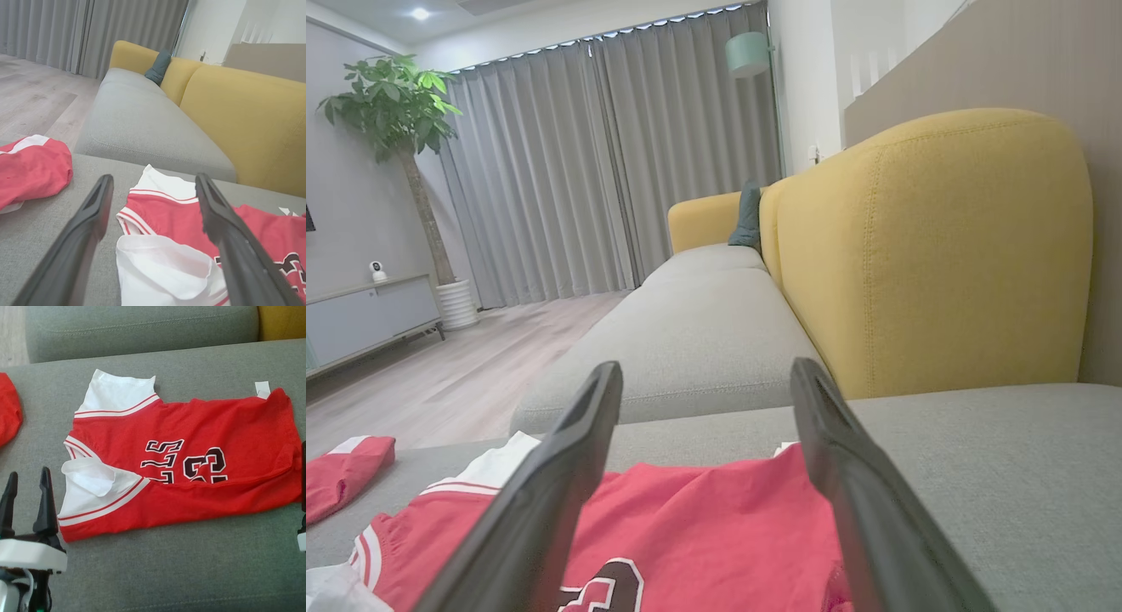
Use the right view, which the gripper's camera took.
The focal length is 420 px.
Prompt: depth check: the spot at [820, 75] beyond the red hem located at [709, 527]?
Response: Yep

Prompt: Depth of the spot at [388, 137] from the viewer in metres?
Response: ~3.018 m

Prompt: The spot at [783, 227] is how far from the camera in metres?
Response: ~1.364 m

